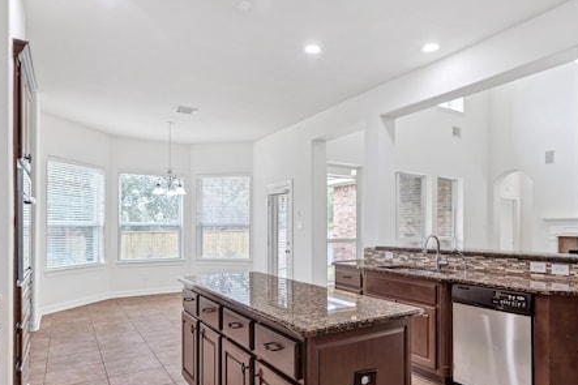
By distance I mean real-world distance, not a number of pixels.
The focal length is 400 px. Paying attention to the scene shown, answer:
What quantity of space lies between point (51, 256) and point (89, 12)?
4210 millimetres

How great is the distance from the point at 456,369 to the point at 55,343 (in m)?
4.16

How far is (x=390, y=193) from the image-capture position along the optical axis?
15.2 ft

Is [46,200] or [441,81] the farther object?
[46,200]

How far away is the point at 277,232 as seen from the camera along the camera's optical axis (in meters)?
7.14

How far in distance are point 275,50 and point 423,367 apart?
314cm

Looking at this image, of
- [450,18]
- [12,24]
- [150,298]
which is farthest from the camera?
[150,298]

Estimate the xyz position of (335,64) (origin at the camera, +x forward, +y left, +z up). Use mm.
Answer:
(4192, -490, 1294)

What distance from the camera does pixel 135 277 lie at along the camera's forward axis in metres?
7.50

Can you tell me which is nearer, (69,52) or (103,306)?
(69,52)

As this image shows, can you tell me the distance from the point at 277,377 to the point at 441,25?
3.01 meters

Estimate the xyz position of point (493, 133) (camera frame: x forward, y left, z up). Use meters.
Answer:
(8.41, -4.38, 1.24)

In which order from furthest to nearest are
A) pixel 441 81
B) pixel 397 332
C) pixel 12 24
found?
pixel 441 81 → pixel 12 24 → pixel 397 332

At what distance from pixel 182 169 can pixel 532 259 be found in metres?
6.50

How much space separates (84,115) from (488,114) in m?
7.68

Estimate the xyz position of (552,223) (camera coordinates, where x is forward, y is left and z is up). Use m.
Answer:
(7.58, -5.22, -0.62)

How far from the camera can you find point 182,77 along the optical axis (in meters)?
4.64

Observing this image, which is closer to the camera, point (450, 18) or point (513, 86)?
point (450, 18)

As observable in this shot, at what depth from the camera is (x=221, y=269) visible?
25.5ft

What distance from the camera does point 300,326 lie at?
5.18ft

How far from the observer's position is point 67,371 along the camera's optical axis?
3.65 meters

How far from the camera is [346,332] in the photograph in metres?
1.66

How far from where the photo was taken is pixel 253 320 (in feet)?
6.55
